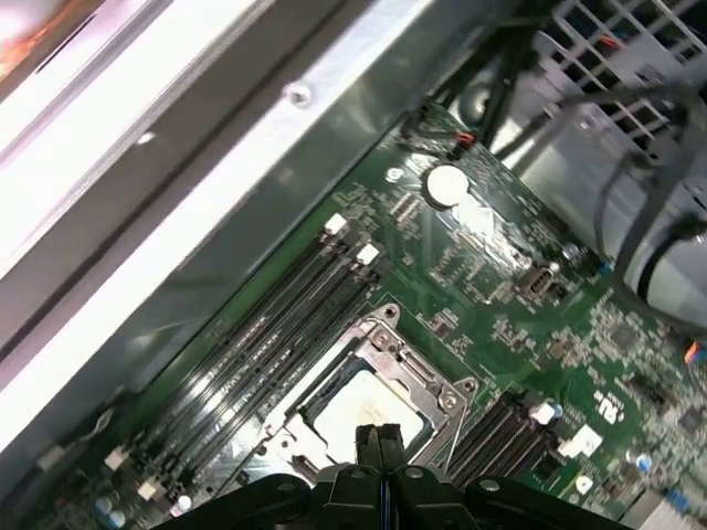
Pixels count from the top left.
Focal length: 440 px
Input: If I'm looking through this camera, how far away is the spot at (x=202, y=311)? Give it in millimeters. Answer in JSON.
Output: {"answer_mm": 197}
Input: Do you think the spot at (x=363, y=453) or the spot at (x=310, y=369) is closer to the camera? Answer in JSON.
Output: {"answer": "spot at (x=363, y=453)"}
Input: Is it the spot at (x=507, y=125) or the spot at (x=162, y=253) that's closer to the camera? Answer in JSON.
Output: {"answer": "spot at (x=162, y=253)"}
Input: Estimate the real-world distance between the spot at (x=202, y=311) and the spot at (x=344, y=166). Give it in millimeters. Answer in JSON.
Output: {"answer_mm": 93}
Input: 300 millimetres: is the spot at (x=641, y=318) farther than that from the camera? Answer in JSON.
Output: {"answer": false}
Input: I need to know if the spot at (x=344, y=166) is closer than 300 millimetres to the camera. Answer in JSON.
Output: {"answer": true}
